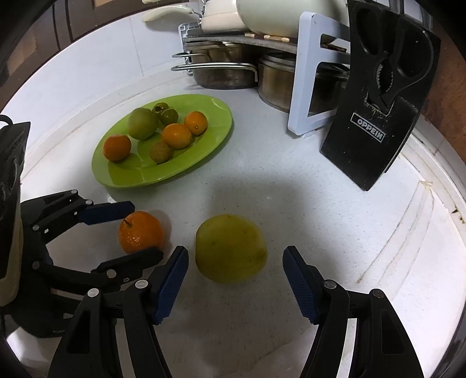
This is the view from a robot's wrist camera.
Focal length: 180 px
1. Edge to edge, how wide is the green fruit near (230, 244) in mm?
44 mm, roughly.
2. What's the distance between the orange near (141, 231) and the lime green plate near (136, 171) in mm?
Just about 98 mm.
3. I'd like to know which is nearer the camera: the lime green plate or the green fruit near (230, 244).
The green fruit, I think.
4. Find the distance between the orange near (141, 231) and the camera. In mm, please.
I'd say 122 mm.
